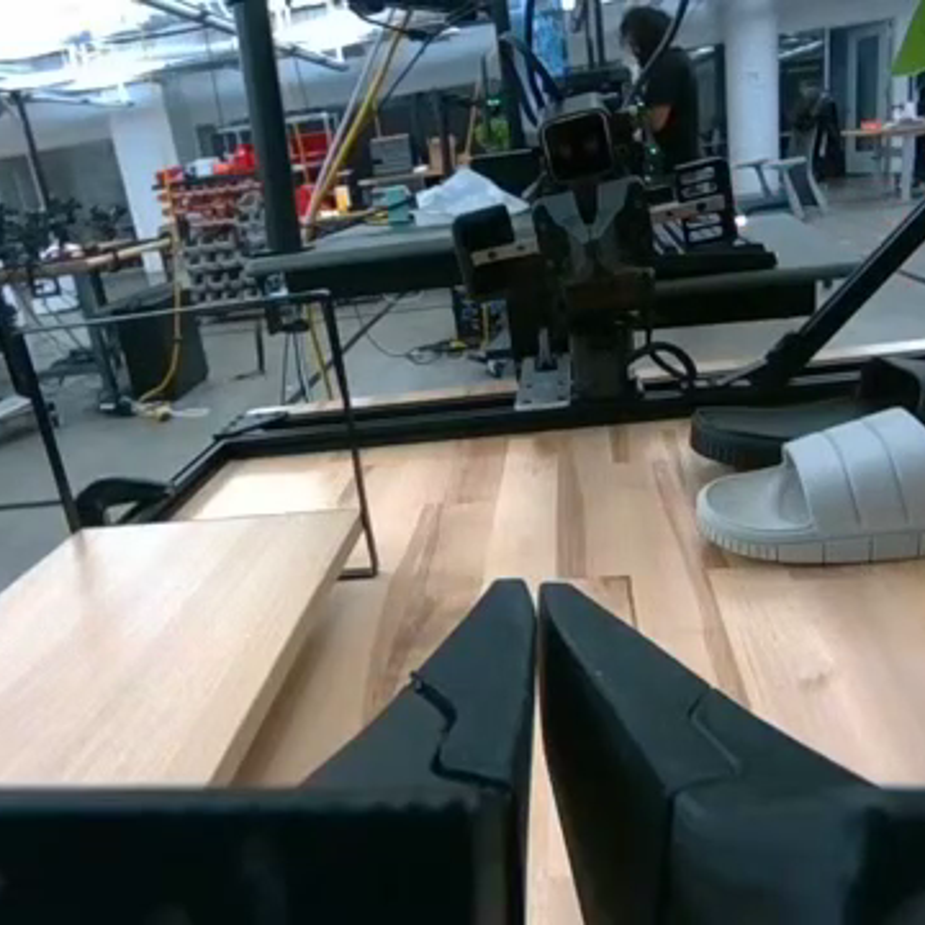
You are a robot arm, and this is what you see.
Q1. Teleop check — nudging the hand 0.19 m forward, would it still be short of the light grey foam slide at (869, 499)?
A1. yes

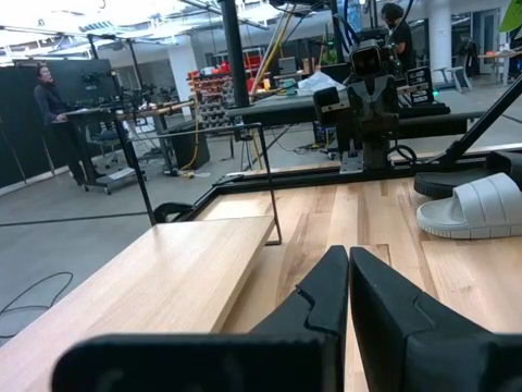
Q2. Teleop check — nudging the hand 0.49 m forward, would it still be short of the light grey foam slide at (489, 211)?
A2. no

